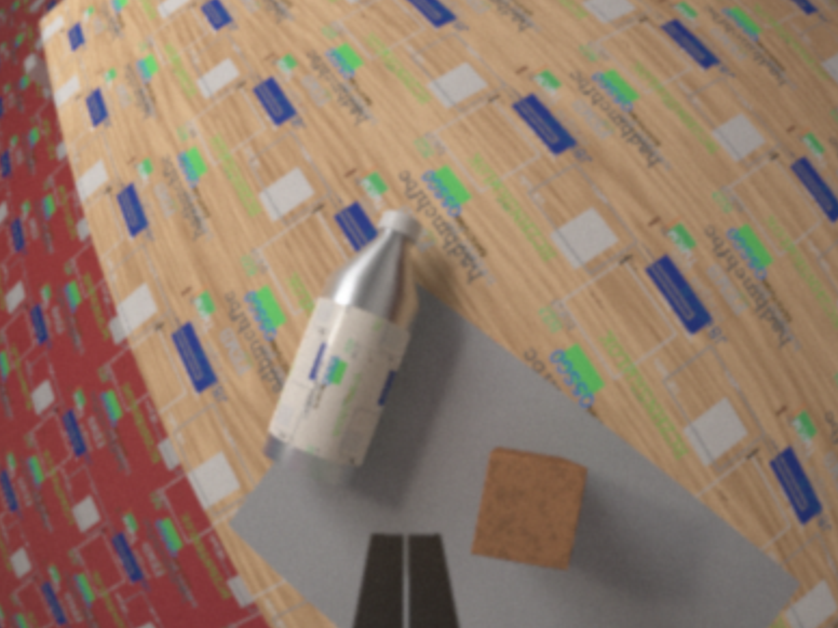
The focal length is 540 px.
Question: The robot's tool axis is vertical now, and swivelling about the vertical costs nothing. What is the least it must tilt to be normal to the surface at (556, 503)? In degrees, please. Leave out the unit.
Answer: 0

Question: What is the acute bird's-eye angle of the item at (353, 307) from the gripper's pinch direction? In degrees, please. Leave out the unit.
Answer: 69

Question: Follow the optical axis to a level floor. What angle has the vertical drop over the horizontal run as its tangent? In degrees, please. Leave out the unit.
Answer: 74

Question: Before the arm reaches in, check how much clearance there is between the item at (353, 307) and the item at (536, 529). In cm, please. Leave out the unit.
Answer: 8.1

